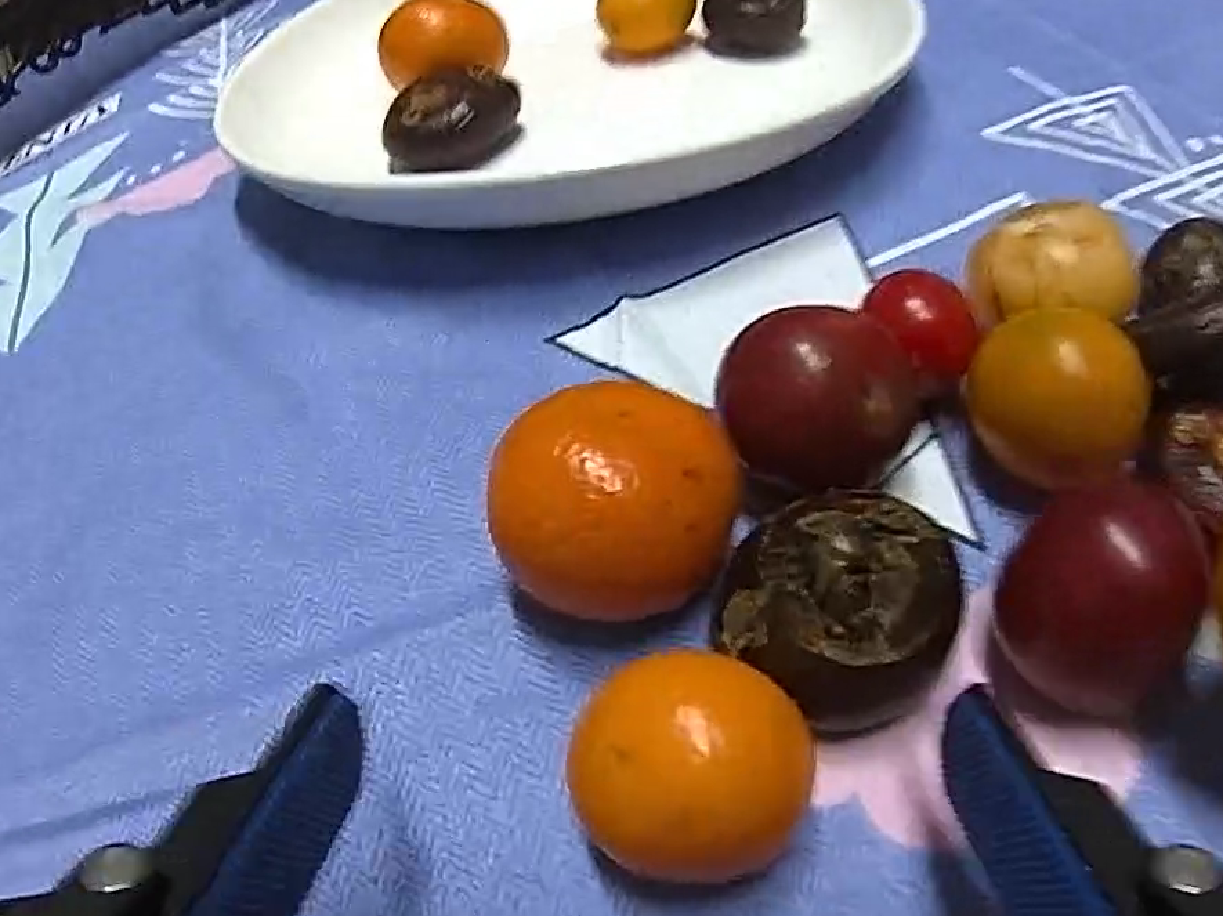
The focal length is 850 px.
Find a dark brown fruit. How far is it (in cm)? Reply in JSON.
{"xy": [838, 611], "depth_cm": 12.8}
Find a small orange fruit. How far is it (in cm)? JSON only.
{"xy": [690, 763], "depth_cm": 10.7}
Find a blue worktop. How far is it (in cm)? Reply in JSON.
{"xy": [109, 507], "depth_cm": 19.2}
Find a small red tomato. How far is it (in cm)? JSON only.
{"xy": [925, 321], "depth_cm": 16.8}
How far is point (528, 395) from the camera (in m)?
0.198
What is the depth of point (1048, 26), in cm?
30.8
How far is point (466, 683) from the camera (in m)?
0.153
